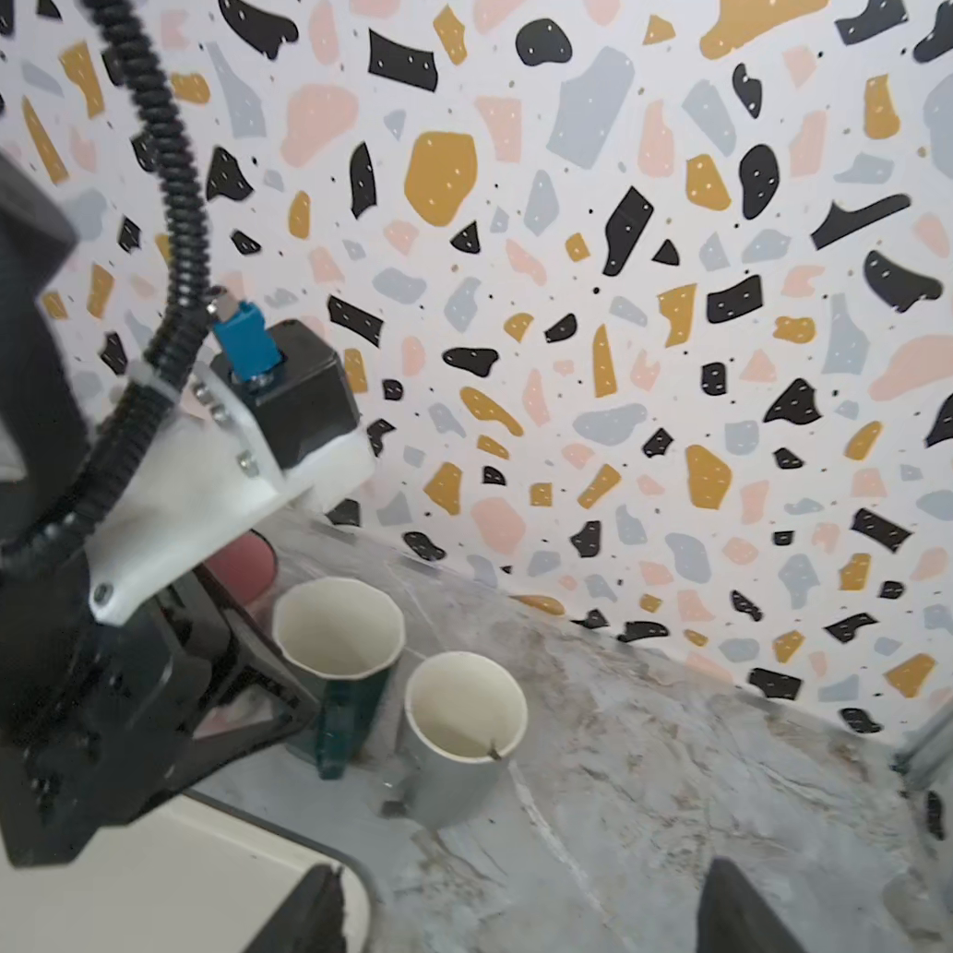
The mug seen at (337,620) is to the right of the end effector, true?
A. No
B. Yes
A
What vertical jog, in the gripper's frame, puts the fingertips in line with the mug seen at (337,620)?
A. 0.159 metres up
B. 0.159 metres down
B
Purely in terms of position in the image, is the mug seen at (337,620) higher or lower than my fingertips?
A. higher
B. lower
A
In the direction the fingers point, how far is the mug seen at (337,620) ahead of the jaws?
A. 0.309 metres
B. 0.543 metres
A
